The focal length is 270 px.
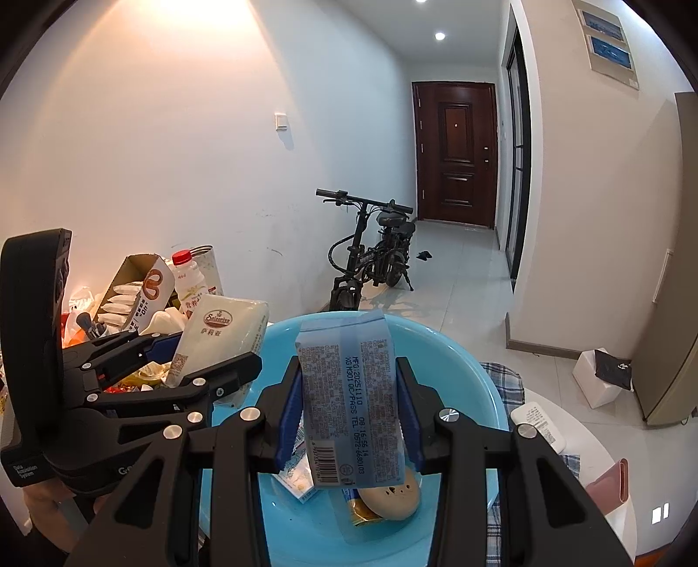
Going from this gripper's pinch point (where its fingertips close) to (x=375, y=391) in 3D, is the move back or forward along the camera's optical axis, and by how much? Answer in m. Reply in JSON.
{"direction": "back", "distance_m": 0.030}

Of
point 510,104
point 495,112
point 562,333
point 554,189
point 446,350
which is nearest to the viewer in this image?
point 446,350

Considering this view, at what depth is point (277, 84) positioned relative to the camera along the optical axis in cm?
100.5

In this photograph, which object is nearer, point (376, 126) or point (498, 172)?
point (376, 126)

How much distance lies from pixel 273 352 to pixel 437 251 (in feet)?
8.950

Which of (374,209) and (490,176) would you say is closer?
(374,209)

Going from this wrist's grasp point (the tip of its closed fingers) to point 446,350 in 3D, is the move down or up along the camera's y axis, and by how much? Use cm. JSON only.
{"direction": "down", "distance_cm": 2.5}

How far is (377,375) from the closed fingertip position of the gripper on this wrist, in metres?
0.031

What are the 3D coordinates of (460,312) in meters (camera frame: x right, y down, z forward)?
(0.783, 0.129, 1.775)

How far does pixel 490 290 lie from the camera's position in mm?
1994

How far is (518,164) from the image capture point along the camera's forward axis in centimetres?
195.5

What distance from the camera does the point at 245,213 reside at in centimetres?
108.6

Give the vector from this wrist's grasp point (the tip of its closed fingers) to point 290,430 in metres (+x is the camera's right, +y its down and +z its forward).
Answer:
(-0.020, 0.008, -0.052)

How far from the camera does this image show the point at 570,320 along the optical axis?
1104 mm

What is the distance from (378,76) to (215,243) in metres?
2.277

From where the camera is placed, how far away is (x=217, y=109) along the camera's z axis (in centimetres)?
78.5

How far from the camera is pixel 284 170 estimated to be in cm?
123.7

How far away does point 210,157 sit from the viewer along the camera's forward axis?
84.0 centimetres

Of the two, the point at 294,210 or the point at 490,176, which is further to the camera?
the point at 490,176

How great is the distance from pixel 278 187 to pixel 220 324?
123.6 centimetres

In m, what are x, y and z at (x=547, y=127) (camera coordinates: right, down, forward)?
(0.896, -0.752, 0.777)

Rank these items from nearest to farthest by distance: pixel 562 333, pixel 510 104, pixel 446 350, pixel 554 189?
1. pixel 446 350
2. pixel 554 189
3. pixel 562 333
4. pixel 510 104

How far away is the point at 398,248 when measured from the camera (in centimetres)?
184.1

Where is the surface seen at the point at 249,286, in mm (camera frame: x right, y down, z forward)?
(-466, -35, 1196)

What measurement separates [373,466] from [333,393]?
0.037 m

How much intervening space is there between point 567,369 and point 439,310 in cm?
99.5

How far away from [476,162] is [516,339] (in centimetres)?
277.0
